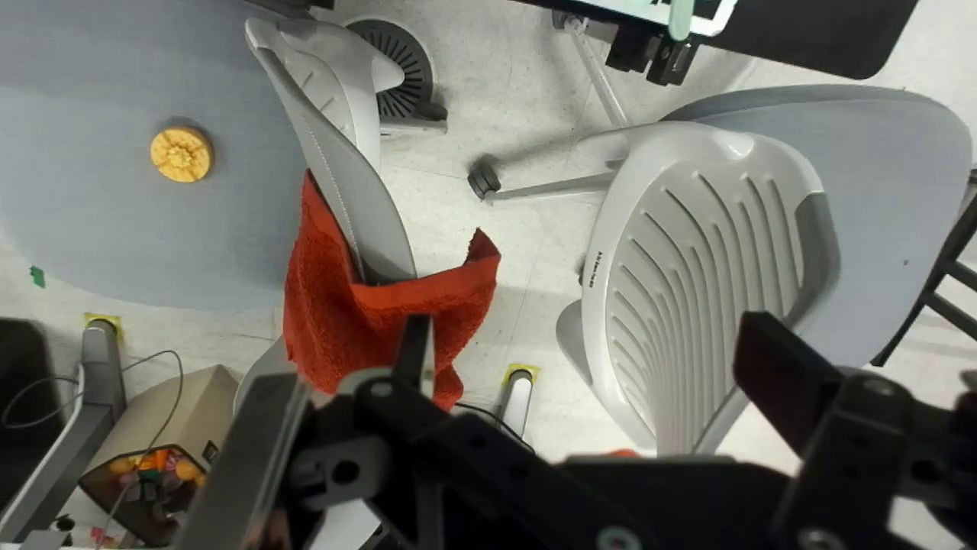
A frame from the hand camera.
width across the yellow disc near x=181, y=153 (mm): 78
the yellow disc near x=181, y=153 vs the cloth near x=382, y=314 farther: yellow disc
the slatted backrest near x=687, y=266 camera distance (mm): 578
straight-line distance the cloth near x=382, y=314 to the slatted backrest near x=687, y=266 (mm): 354
